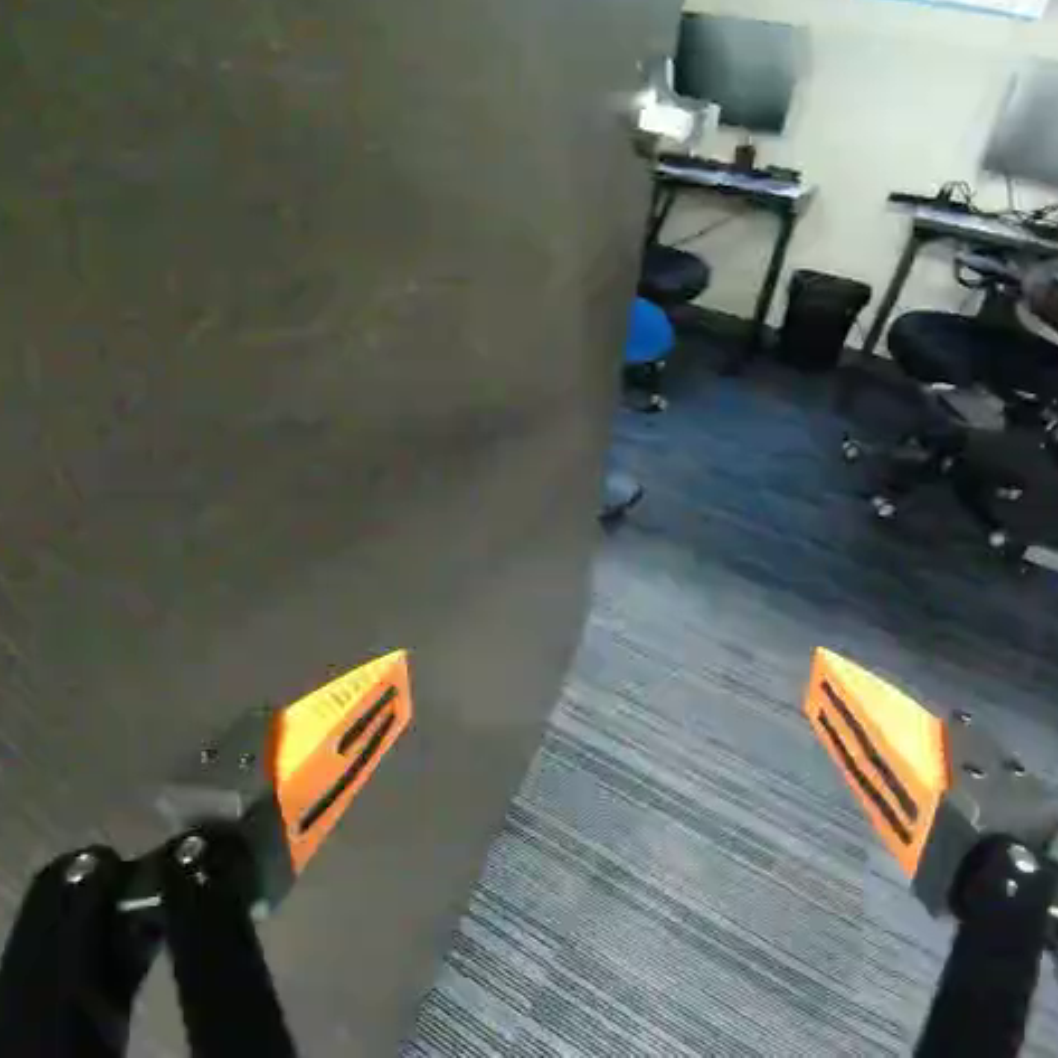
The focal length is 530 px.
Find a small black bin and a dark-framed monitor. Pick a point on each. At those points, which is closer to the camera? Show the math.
Small black bin: pixel (828, 303), depth ≈ 250.8 cm
Dark-framed monitor: pixel (734, 61), depth ≈ 220.8 cm
Compare the depths: 220.8 < 250.8
Answer: dark-framed monitor
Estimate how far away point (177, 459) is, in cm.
16.2
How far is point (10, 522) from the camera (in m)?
0.125
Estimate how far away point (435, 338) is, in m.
0.281
